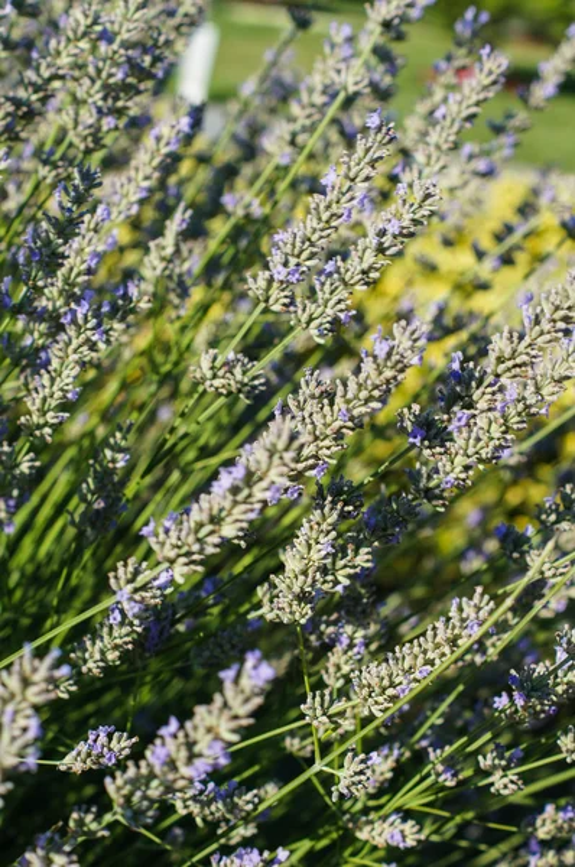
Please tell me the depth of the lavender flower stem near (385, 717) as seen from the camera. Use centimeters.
Looks like 34.2 cm.
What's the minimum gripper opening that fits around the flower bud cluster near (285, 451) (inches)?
Something like 0.6 in.
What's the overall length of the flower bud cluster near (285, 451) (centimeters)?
It comes to about 8.1 cm.
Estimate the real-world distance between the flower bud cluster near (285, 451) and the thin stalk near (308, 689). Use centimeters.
roughly 7.9 cm
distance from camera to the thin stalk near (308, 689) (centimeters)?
The depth is 35.5 cm.
